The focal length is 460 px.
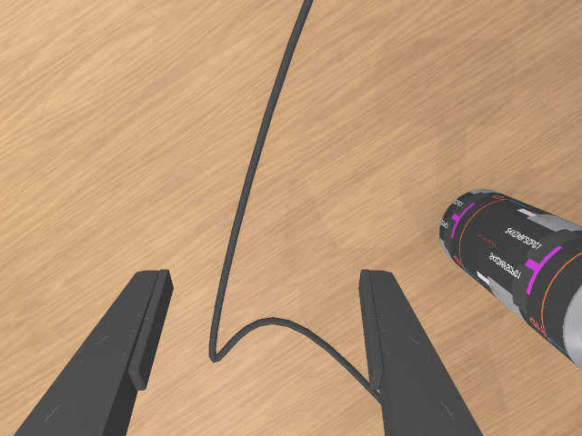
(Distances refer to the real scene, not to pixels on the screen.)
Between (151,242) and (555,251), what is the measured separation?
219 millimetres

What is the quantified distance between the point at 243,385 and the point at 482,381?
174 millimetres

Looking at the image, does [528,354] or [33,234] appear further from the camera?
[528,354]

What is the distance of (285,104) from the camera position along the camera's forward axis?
27.0 cm

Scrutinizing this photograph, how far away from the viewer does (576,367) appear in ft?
1.101

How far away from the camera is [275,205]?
286 millimetres

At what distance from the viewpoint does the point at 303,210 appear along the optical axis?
0.288 metres

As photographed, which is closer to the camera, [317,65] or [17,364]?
[317,65]

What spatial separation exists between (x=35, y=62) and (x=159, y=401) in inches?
8.76

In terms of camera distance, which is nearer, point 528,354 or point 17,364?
point 17,364

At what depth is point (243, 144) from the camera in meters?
0.274

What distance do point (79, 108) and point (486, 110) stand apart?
0.785 feet

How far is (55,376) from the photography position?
0.998 feet

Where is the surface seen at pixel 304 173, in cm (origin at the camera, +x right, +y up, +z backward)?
(0.8, 2.8, -28.2)

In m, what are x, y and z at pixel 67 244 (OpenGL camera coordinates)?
(-0.134, -0.016, -0.282)

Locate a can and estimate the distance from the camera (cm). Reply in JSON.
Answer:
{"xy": [570, 282], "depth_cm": 17.5}

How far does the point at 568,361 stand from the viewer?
33.4cm

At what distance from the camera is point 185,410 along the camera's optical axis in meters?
0.318
